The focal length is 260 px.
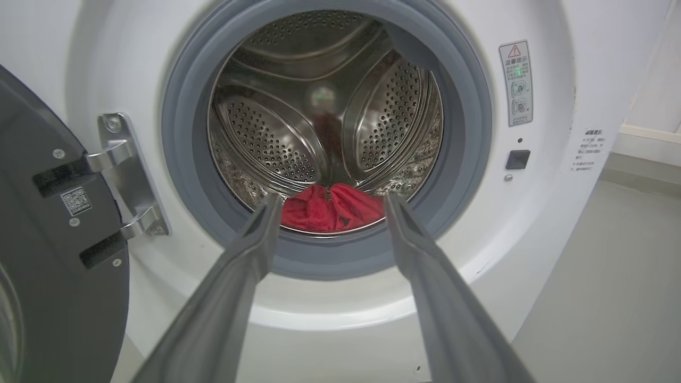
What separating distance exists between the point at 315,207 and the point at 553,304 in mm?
686

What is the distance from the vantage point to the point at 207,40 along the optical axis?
0.219 meters

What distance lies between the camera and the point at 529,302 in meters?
0.389

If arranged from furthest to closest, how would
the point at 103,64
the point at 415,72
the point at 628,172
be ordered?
1. the point at 628,172
2. the point at 415,72
3. the point at 103,64

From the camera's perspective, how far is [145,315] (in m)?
0.348

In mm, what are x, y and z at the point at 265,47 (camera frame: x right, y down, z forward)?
(-156, -292, 552)

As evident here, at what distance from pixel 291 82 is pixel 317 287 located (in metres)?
0.442

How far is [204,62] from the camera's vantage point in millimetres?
225

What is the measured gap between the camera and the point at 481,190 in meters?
0.309

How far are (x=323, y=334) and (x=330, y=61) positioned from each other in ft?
1.743

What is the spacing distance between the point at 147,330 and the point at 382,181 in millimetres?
554

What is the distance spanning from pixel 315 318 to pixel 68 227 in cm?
30.8

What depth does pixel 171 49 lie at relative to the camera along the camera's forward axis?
22.0 cm

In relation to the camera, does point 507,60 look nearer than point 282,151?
Yes

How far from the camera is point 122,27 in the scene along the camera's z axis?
0.686ft

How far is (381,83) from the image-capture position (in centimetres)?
61.7

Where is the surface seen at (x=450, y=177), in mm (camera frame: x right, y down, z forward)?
(133, -8, 311)

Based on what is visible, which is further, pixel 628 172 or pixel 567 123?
pixel 628 172

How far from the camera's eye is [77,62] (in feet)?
0.684

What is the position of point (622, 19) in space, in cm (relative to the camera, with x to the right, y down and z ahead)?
(24.5, -14.3, 20.7)

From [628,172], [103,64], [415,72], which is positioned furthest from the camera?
[628,172]

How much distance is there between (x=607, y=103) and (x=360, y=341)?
1.407 ft

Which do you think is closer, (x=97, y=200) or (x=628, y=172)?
(x=97, y=200)
